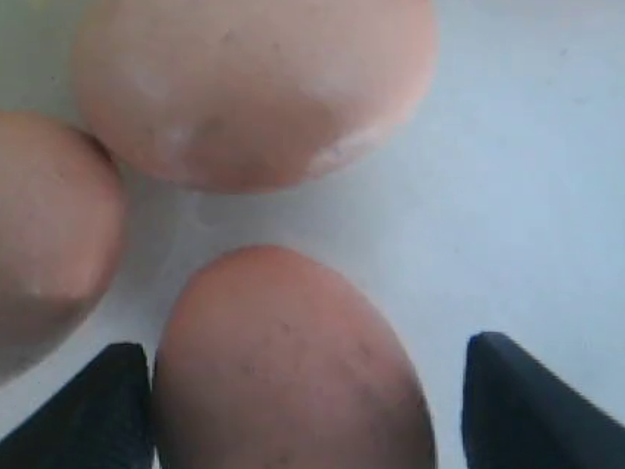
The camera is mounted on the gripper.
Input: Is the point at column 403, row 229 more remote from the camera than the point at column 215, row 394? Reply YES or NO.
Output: YES.
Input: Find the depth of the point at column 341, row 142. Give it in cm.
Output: 11.1 cm or so.
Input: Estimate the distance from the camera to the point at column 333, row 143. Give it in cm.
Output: Its depth is about 11.0 cm.
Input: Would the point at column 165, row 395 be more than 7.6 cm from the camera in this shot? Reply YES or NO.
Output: YES.
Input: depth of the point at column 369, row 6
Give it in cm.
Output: I'd estimate 10.8 cm.
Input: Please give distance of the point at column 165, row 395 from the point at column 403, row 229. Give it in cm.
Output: Estimated: 6.2 cm.
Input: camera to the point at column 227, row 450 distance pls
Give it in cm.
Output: Around 10.0 cm.
